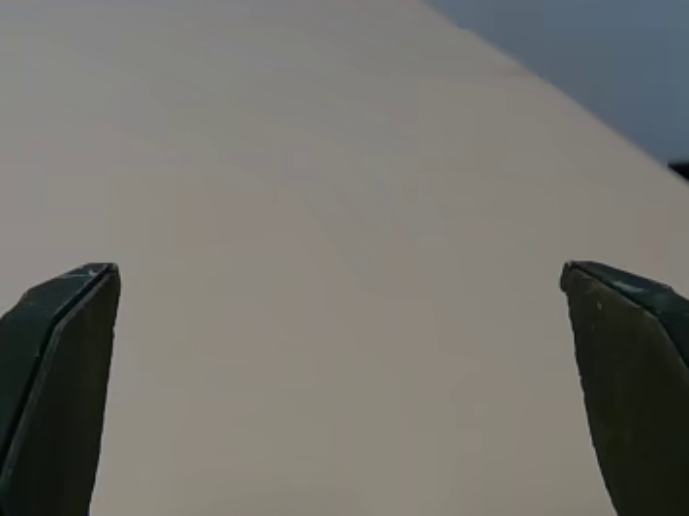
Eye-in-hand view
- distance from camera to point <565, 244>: 0.31 m
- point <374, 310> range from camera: 0.27 m
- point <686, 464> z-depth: 0.09 m
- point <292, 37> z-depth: 0.52 m
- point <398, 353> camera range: 0.25 m
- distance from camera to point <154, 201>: 0.33 m
